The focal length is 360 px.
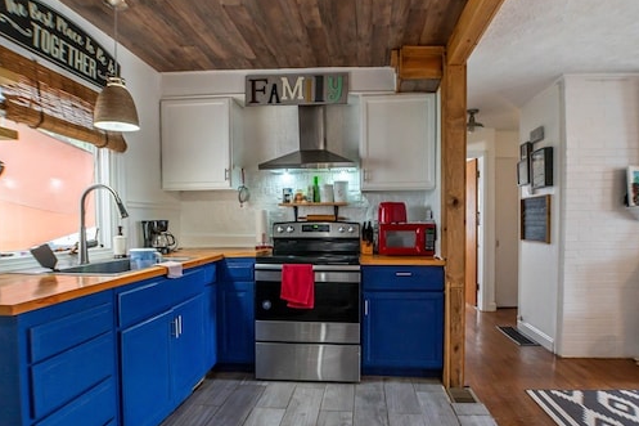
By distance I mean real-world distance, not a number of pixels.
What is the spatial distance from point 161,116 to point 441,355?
3.02 metres

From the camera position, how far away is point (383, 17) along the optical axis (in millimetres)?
2297

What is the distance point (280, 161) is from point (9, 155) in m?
1.66

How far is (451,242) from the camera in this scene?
97.3 inches

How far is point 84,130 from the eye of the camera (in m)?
2.32

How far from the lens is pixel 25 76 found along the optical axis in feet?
6.48

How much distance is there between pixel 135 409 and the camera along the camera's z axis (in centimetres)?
178

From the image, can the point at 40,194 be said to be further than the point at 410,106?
No

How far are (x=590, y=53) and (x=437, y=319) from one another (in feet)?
7.47

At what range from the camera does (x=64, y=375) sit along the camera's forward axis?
1.37m

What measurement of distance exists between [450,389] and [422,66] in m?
2.31

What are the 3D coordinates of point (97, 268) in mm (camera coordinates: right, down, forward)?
(-1307, 334, 2170)

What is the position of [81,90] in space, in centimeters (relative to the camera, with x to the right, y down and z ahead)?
(-146, -75, 236)

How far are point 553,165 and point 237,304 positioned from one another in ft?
9.83

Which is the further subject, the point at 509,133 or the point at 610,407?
the point at 509,133

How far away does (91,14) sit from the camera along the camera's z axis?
238 centimetres

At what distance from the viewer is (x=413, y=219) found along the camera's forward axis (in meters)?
3.18

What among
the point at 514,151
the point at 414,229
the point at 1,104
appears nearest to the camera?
the point at 1,104

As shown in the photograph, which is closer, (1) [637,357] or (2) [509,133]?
(1) [637,357]

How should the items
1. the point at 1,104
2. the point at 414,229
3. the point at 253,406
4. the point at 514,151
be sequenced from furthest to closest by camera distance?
the point at 514,151, the point at 414,229, the point at 253,406, the point at 1,104

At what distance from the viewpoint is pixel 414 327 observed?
2.56m

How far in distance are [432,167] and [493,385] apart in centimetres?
172

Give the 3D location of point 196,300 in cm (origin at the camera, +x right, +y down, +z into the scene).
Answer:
(-83, 60, 243)
